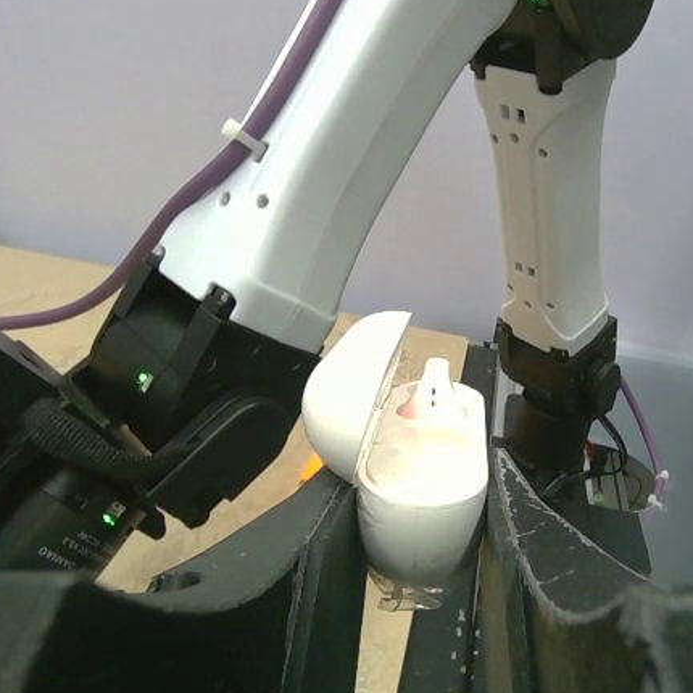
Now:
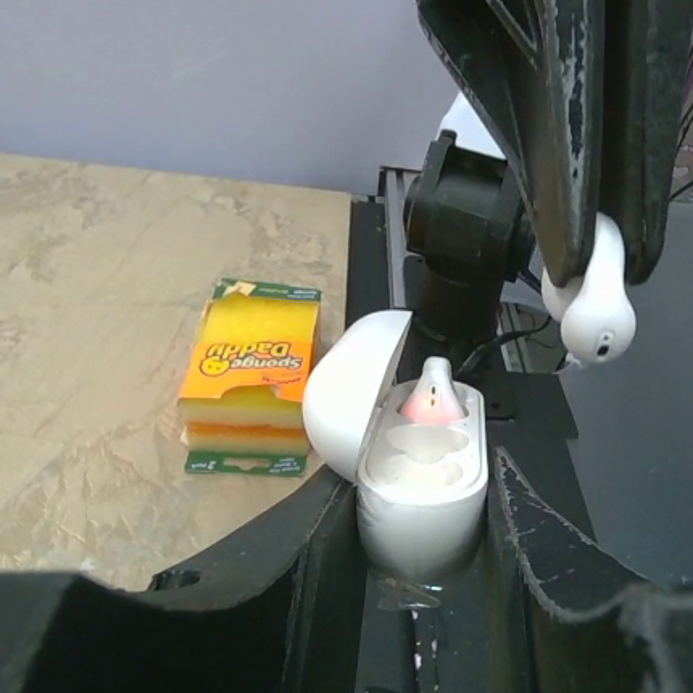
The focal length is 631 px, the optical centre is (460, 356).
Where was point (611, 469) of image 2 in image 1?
hidden
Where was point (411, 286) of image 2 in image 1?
[510, 418]
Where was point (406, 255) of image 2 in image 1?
[510, 393]
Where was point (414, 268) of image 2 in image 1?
[514, 402]
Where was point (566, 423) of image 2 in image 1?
[641, 557]
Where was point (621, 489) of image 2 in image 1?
hidden
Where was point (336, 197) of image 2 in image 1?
[455, 339]
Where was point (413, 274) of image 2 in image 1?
[512, 408]
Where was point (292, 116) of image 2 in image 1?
[428, 270]
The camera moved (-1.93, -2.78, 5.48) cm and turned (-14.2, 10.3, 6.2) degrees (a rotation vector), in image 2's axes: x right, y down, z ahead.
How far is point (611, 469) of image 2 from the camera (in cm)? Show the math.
Match in image 1: hidden, so can't triangulate
Estimated depth ≈ 41.8 cm
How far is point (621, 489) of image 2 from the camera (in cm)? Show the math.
Match in image 1: hidden, so can't triangulate
Estimated depth ≈ 40.7 cm
